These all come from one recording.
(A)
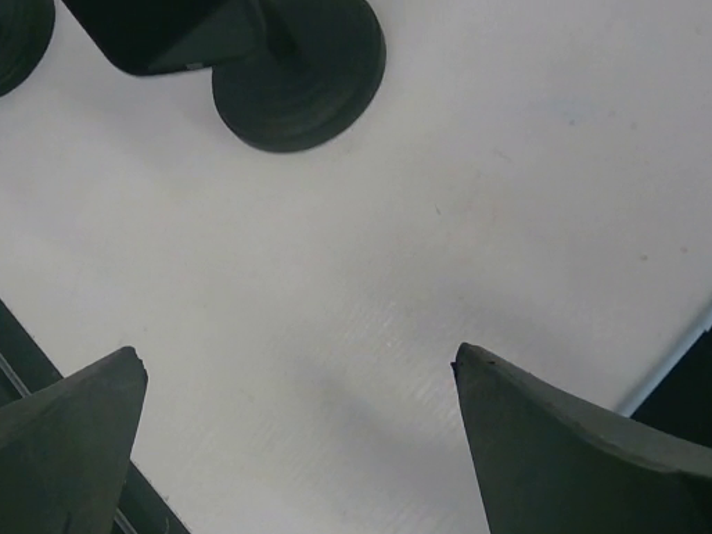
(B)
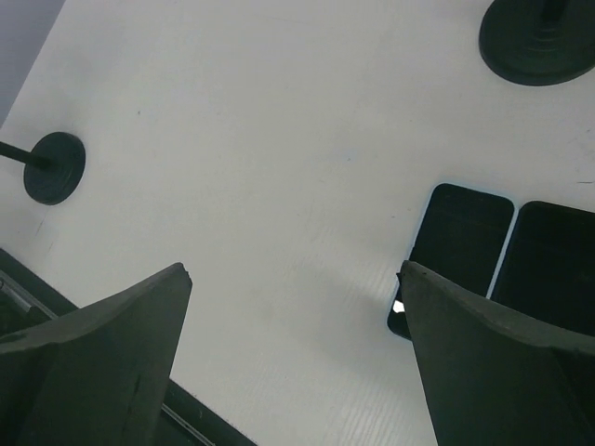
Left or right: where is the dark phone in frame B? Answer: Right.
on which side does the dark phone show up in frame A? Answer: Left.
